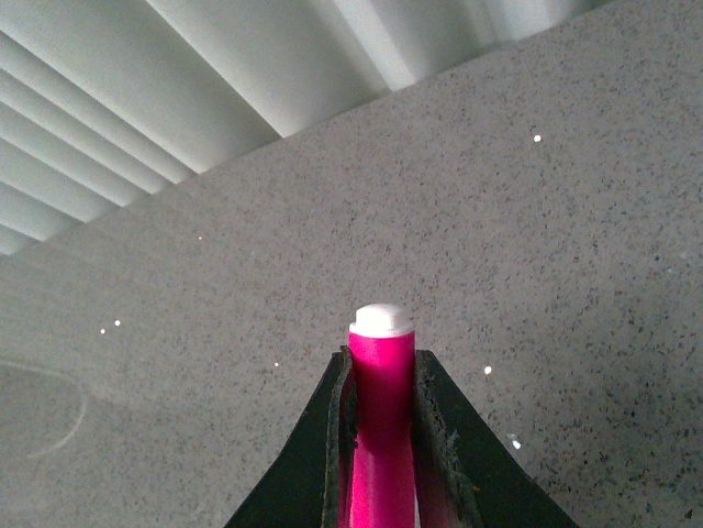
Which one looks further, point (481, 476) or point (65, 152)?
point (65, 152)

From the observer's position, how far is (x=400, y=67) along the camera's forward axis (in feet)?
1.24

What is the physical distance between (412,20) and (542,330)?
0.26m

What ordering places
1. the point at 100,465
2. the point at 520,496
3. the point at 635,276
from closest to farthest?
1. the point at 520,496
2. the point at 635,276
3. the point at 100,465

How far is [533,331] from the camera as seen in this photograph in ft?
0.78

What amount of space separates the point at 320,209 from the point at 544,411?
0.24m

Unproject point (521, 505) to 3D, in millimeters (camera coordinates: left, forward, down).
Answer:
(-24, 60, 33)

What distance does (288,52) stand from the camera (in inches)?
15.21

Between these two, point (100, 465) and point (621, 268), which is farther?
point (100, 465)

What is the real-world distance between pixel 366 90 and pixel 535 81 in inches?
6.74

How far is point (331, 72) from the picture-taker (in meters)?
0.41

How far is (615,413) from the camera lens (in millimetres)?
200

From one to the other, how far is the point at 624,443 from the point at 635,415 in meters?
0.01

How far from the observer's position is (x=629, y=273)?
0.22 metres

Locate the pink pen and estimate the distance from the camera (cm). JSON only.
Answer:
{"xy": [381, 417], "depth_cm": 9.3}

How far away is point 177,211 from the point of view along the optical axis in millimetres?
510

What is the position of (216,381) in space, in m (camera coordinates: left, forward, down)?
(0.110, 0.355, 0.091)

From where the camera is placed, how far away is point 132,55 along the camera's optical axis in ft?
1.30
